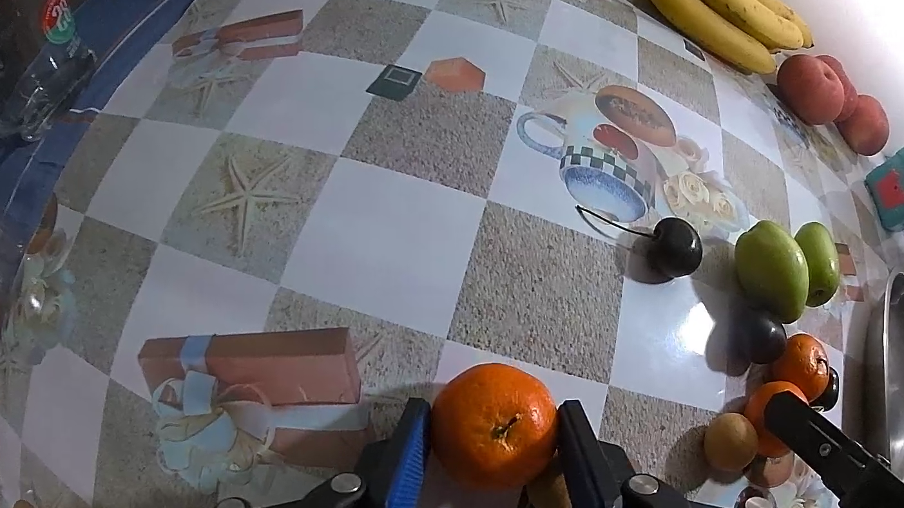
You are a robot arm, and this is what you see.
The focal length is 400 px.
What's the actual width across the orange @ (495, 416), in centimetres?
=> The orange @ (495, 416): about 3.5 centimetres.
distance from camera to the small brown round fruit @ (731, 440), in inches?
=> It's roughly 5.3 inches from the lens.
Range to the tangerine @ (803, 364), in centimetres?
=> The depth is 14.9 centimetres.
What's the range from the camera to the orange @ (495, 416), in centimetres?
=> I'd estimate 10.2 centimetres.
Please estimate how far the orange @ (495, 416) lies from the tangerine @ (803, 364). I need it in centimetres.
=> About 16.0 centimetres, straight-line.
